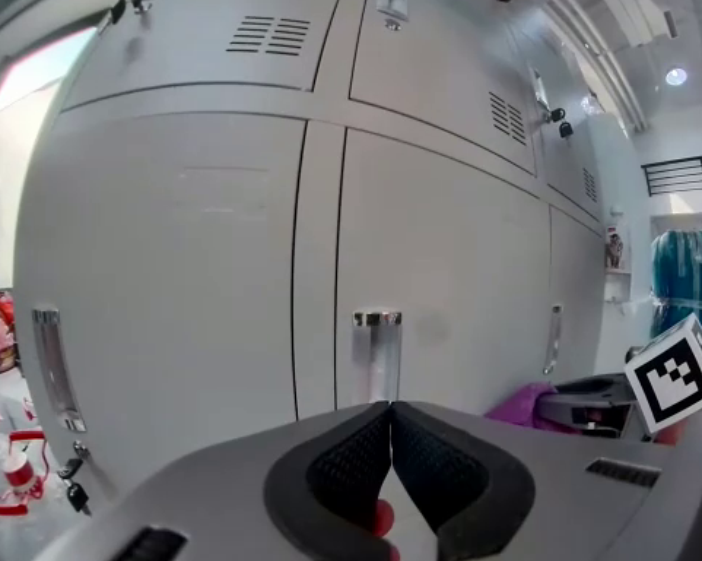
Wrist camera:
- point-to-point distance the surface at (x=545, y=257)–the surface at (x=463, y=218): 0.155 m.
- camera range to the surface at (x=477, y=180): 0.190 m.
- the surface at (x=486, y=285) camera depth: 0.195 m.
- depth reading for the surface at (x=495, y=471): 0.041 m.
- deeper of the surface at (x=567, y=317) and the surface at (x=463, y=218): The surface at (x=567, y=317).
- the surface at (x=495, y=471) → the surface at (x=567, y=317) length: 0.361 m.
